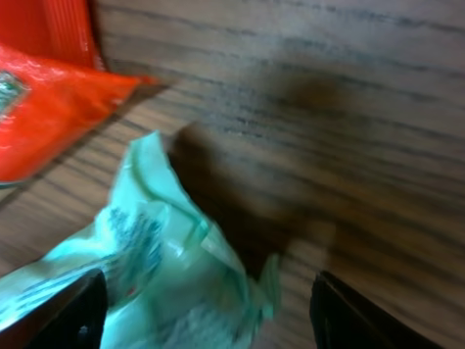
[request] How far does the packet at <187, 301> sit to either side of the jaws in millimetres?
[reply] left: 5 mm
